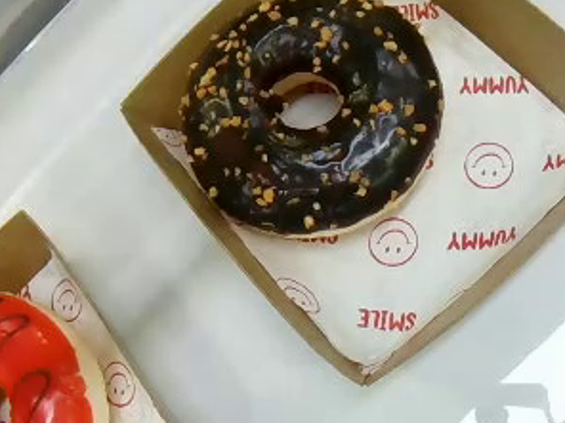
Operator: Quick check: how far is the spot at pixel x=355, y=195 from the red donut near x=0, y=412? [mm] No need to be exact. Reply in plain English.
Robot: The distance separating the spot at pixel x=355, y=195 and the red donut near x=0, y=412 is roughly 165 millimetres.
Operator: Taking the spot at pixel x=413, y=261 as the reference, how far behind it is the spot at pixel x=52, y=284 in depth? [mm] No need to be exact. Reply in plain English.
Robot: Compared with the spot at pixel x=413, y=261, the spot at pixel x=52, y=284 is farther from the lens by 37 millimetres.
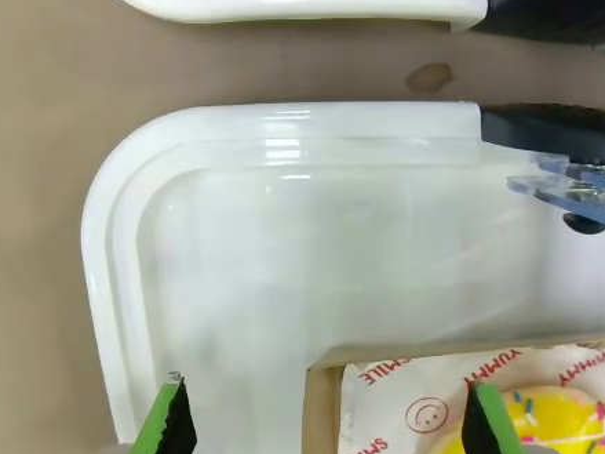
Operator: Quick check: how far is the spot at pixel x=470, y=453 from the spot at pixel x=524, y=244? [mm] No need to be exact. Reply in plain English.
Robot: The distance separating the spot at pixel x=470, y=453 and the spot at pixel x=524, y=244 is roughly 83 millimetres.
